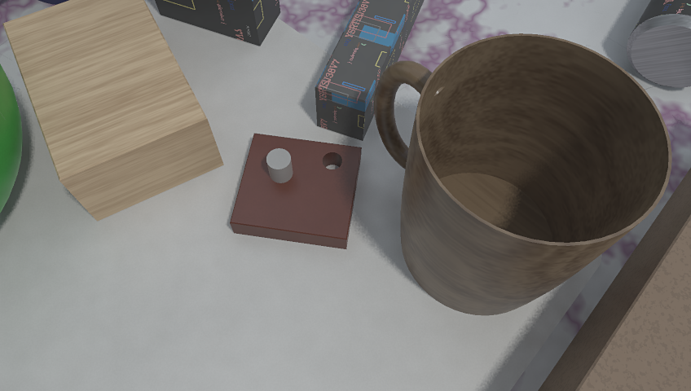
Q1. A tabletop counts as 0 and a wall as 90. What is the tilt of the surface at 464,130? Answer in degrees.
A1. 87

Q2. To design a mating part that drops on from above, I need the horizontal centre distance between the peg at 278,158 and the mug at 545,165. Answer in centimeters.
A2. 11.1

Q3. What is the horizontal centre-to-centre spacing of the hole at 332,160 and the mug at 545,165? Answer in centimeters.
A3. 8.9

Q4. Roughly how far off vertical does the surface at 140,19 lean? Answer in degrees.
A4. 90

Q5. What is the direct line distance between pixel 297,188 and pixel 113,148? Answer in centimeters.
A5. 9.3

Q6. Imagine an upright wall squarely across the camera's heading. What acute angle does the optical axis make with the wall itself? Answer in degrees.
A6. 27

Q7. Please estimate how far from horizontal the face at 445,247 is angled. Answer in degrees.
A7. 89

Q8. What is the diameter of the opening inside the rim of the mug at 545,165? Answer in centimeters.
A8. 9.0

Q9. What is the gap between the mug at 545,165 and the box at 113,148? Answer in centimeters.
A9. 8.4

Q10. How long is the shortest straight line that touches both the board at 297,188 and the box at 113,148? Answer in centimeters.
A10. 1.6

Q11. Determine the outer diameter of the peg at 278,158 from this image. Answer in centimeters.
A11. 1.3

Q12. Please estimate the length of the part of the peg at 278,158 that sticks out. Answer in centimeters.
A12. 1.5

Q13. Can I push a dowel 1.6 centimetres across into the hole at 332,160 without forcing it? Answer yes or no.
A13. no

